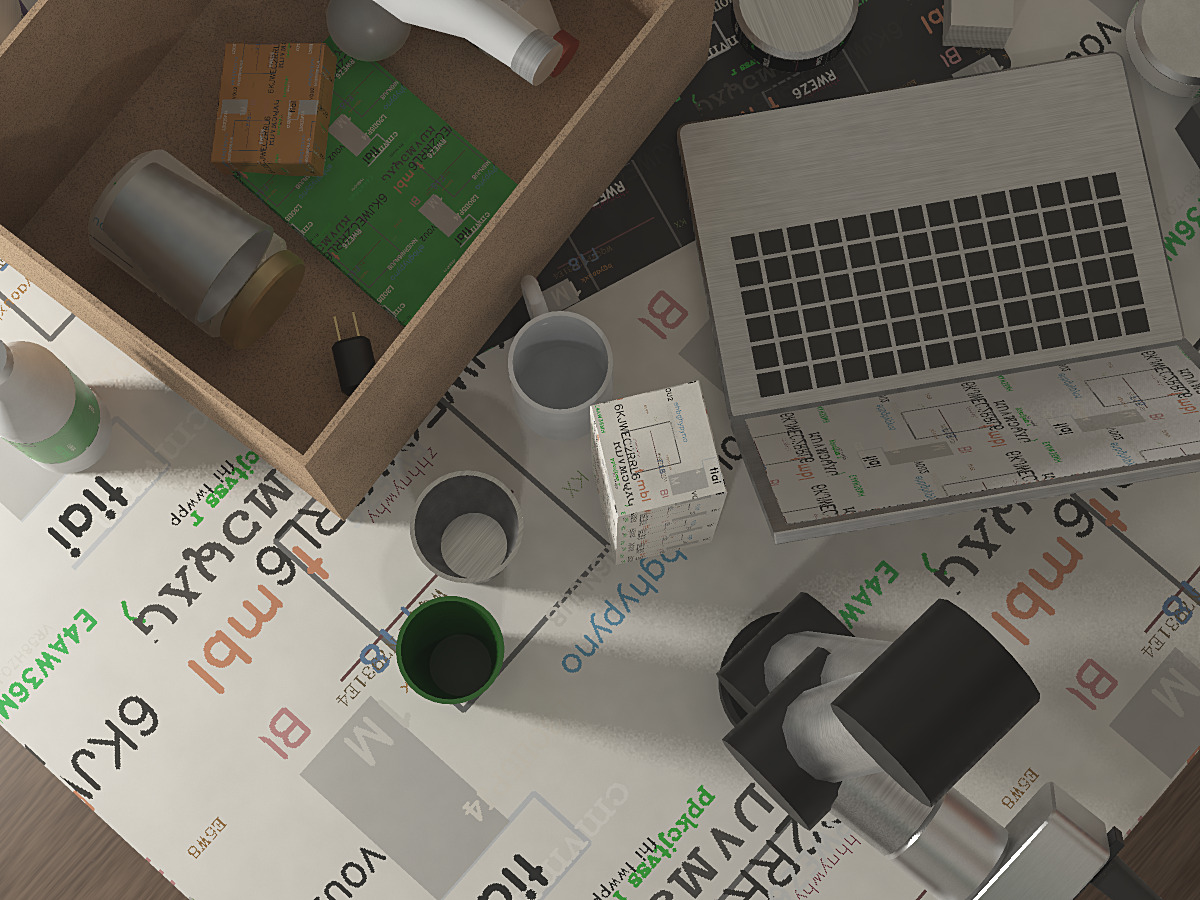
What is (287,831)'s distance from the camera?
159.2cm

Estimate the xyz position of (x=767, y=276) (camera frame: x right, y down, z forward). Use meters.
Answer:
(0.112, -0.116, 1.639)

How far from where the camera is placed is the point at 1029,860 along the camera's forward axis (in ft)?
4.308

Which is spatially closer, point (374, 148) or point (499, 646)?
point (499, 646)

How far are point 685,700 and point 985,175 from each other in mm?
406

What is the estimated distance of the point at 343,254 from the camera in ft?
5.372

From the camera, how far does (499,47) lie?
4.897 feet

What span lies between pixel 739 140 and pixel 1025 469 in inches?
12.83

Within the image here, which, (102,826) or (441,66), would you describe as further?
(102,826)

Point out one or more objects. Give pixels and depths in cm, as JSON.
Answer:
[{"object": "box", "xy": [274, 108], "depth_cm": 163.1}, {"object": "laptop", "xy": [941, 297], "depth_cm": 163.7}]

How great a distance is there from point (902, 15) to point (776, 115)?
0.116 meters

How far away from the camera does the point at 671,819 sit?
5.226 ft

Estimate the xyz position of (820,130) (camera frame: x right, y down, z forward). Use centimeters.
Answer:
(14.9, -21.6, 165.7)

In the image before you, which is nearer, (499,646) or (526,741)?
(499,646)

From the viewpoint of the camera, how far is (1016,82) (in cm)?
166.2

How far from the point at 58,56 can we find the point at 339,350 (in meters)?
0.260

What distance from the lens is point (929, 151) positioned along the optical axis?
1654mm

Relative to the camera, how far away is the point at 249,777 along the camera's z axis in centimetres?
159.8
